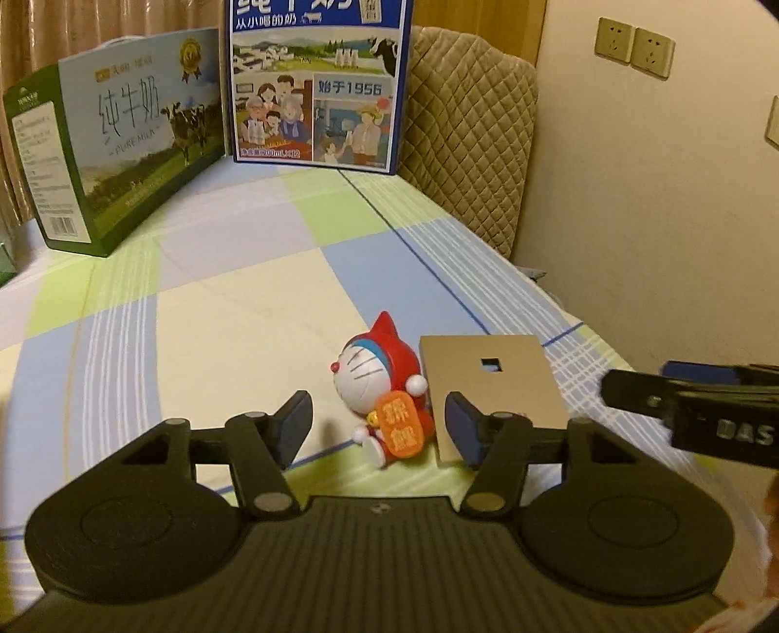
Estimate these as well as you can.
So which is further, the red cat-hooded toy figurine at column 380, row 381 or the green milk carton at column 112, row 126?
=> The green milk carton.
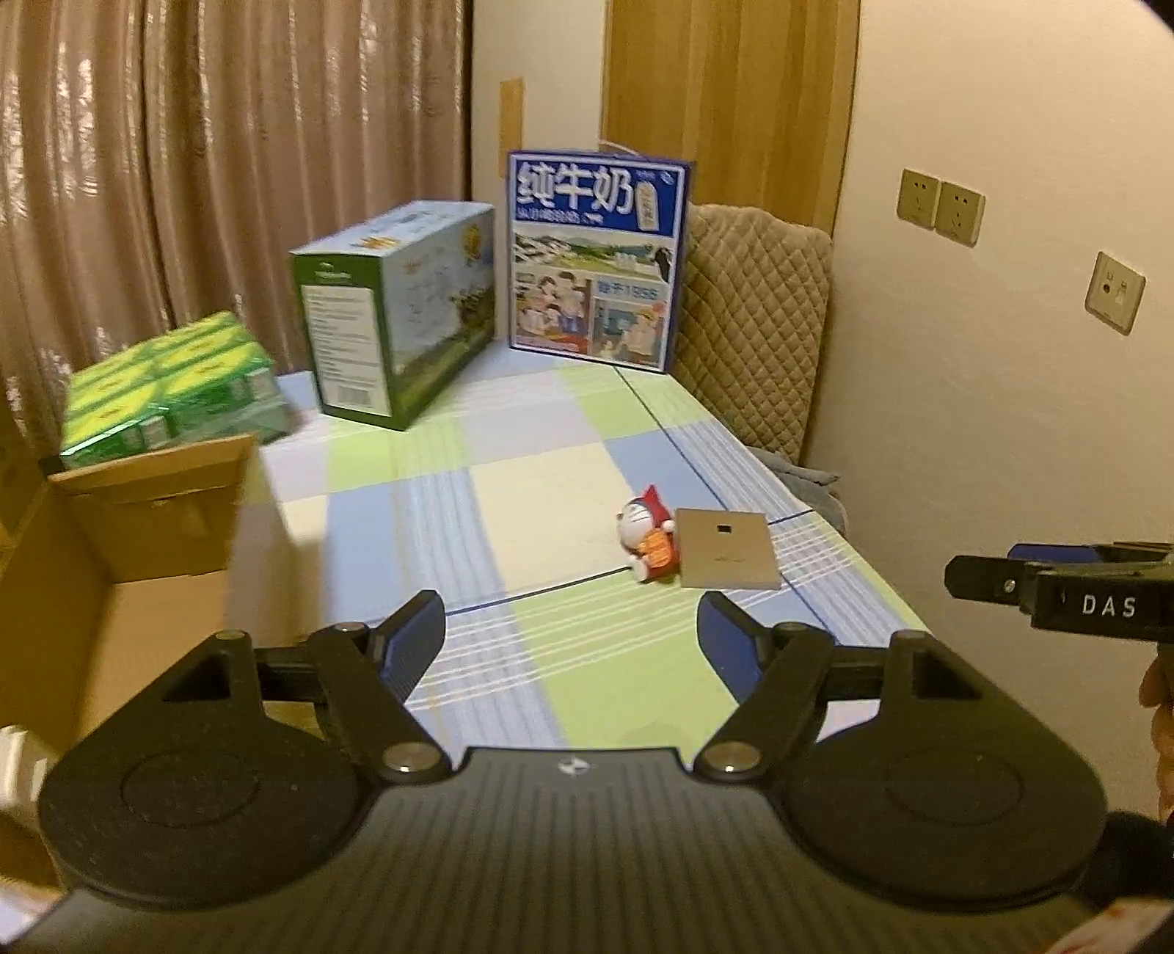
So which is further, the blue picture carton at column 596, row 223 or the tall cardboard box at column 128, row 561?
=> The blue picture carton.
